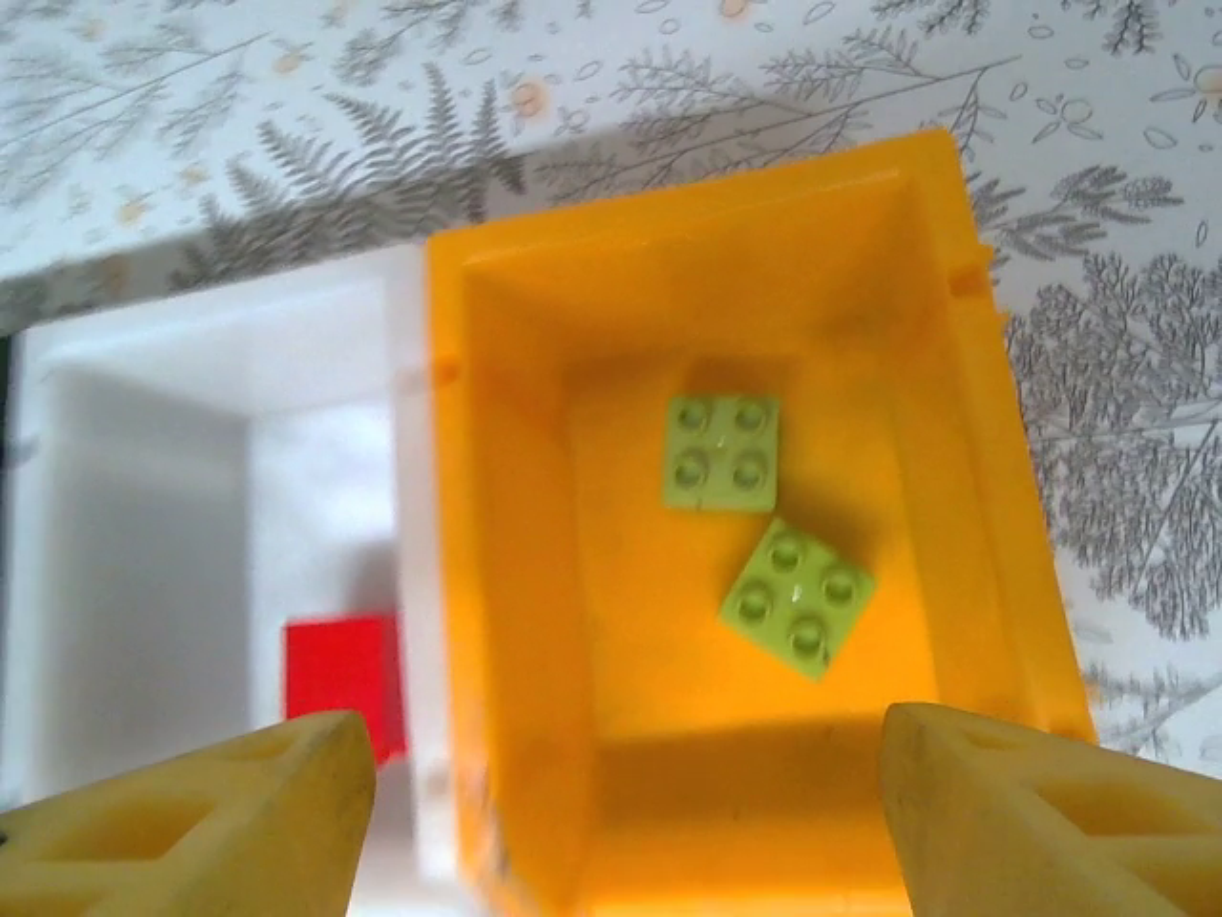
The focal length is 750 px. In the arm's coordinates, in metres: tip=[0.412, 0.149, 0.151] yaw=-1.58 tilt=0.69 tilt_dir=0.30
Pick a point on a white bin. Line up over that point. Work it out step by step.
White bin: pixel (172, 440)
Going straight down, the gripper lands at: (731, 671)
Offset right in the image ≈ -0.167 m
Offset up in the image ≈ 0.073 m
Image right, in the arm's axes = (cos(yaw), sin(yaw)) = (cos(-1.58), sin(-1.58)) = (-0.009, -1.000)
Image up, in the arm's axes = (-sin(yaw), cos(yaw)) = (1.000, -0.009)
Move = offset right × image right + offset up × image up = -0.167 × (-0.009, -1.000) + 0.073 × (1.000, -0.009) = (0.075, 0.166) m
Target = tip + move = (0.412, 0.149) + (0.075, 0.166) = (0.487, 0.315) m
Distance to move = √(0.075² + 0.166²) = 0.182 m
Lined up to begin with (within 0.02 m)? 0.182 ≥ 0.02, so no
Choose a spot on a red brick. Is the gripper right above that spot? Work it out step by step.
Red brick: pixel (340, 679)
Going straight down, the gripper lands at: (731, 671)
Offset right in the image ≈ -0.106 m
Offset up in the image ≈ 0.001 m
Image right, in the arm's axes = (cos(yaw), sin(yaw)) = (cos(-1.58), sin(-1.58)) = (-0.009, -1.000)
Image up, in the arm's axes = (-sin(yaw), cos(yaw)) = (1.000, -0.009)
Move = offset right × image right + offset up × image up = -0.106 × (-0.009, -1.000) + 0.001 × (1.000, -0.009) = (0.002, 0.106) m
Target = tip + move = (0.412, 0.149) + (0.002, 0.106) = (0.414, 0.255) m
Distance to move = √(0.002² + 0.106²) = 0.106 m
Lined up (within 0.02 m)? 0.106 ≥ 0.02, so no
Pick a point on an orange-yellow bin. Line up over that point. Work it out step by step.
Orange-yellow bin: pixel (516, 574)
Going straight down, the gripper lands at: (731, 671)
Offset right in the image ≈ -0.043 m
Offset up in the image ≈ 0.027 m
Image right, in the arm's axes = (cos(yaw), sin(yaw)) = (cos(-1.58), sin(-1.58)) = (-0.009, -1.000)
Image up, in the arm's axes = (-sin(yaw), cos(yaw)) = (1.000, -0.009)
Move = offset right × image right + offset up × image up = -0.043 × (-0.009, -1.000) + 0.027 × (1.000, -0.009) = (0.027, 0.043) m
Target = tip + move = (0.412, 0.149) + (0.027, 0.043) = (0.439, 0.192) m
Distance to move = √(0.027² + 0.043²) = 0.051 m
Lined up to begin with (within 0.02 m)? 0.051 ≥ 0.02, so no
